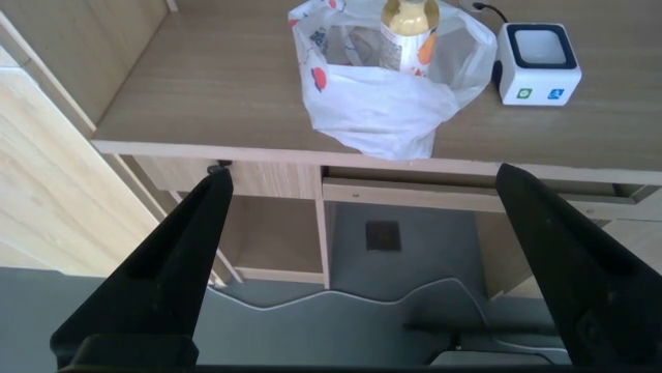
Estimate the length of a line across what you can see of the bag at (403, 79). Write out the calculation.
Physical size ~ 26.2 cm
Edge pixels: (301, 79), (489, 79)
Apparent size = 489 - 301 = 188 px
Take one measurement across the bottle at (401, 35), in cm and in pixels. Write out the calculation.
Physical size ~ 6.6 cm
Edge pixels: (382, 34), (436, 38)
Apparent size = sqrt((436 - 382)**2 + (38 - 34)**2) = 54 px
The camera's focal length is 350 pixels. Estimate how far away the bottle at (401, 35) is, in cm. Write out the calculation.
Distance = focal length * physical size / apparent size = 350 * 6.6 / 54 = 42.8 cm
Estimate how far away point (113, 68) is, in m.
0.518
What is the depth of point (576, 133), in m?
0.474
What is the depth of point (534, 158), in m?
0.450
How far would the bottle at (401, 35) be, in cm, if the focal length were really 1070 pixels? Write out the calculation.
Distance = focal length * physical size / apparent size = 1070 * 6.6 / 54 = 130.8 cm
